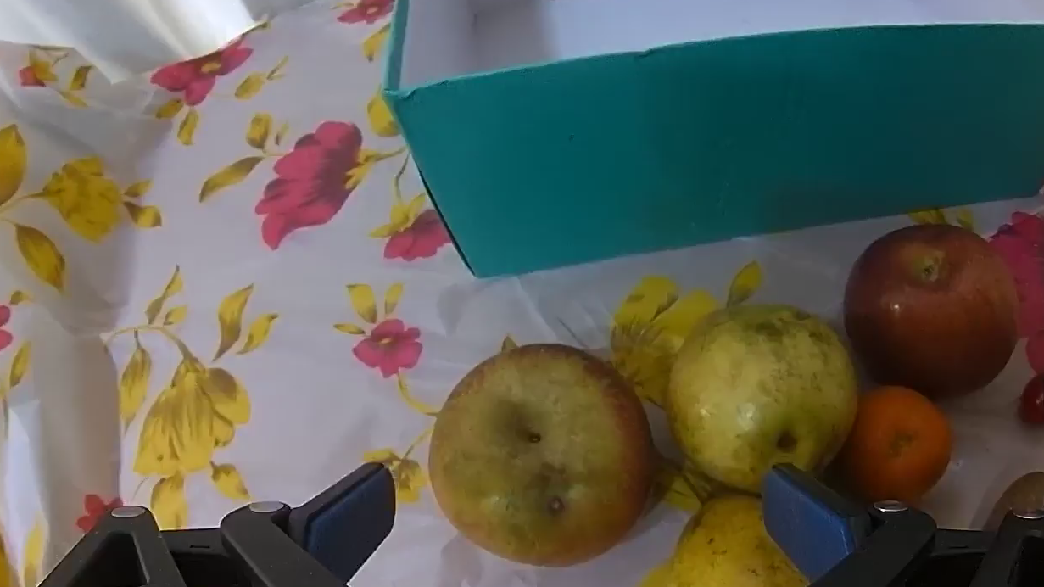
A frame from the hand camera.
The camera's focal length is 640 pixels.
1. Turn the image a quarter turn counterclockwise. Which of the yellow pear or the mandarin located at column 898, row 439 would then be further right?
The yellow pear
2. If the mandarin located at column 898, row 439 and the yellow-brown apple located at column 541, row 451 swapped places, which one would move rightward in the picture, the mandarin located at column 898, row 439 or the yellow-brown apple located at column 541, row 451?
The yellow-brown apple
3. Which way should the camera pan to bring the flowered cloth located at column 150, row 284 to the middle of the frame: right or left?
Left
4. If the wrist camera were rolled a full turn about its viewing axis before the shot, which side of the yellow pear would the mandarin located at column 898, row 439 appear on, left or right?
Right
